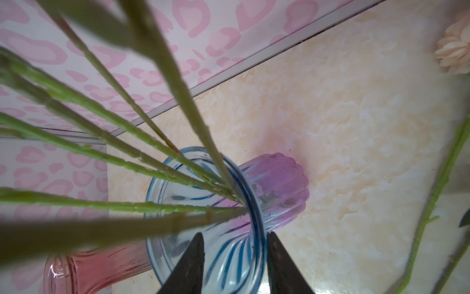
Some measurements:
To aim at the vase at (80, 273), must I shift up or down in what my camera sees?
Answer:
down
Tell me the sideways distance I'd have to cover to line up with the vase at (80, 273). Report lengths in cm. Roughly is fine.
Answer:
left by 22
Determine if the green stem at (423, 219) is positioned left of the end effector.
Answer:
No
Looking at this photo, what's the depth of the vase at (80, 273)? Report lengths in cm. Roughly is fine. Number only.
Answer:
24
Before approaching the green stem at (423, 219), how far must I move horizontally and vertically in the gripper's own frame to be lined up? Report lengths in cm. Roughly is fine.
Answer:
right by 24, down by 8
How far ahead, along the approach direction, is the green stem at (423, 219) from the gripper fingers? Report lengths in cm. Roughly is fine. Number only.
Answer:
8
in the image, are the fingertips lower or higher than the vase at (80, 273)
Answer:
Higher
